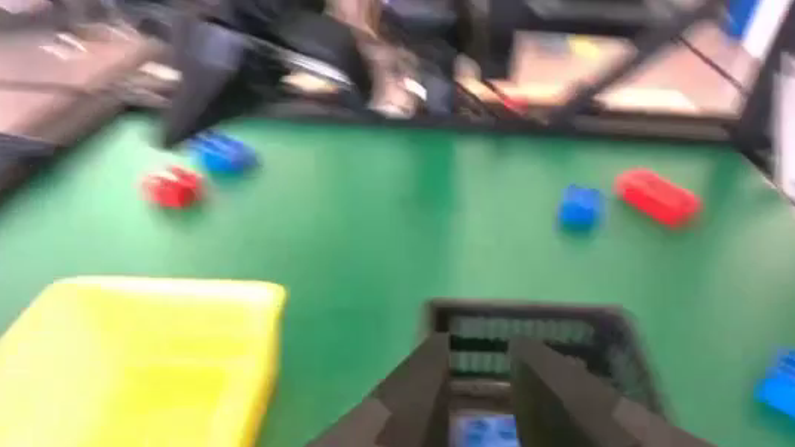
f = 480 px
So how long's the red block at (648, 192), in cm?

7.6 cm

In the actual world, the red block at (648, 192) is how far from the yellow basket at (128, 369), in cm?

42.7 cm

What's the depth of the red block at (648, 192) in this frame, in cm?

44.0 cm

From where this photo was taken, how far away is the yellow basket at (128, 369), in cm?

27.1 cm

